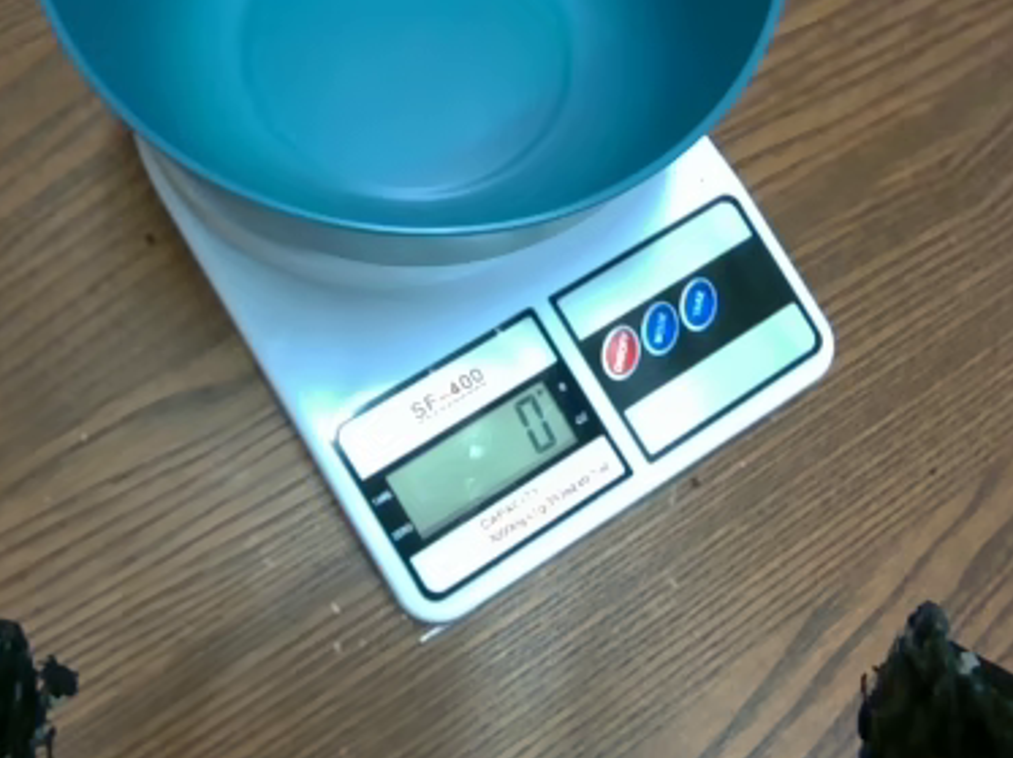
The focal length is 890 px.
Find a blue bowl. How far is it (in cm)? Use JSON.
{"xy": [425, 50], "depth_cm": 24.9}
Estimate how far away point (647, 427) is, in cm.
25.3
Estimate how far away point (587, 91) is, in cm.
24.5
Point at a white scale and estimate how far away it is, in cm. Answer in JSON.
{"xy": [509, 387], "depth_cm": 24.8}
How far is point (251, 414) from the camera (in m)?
0.259
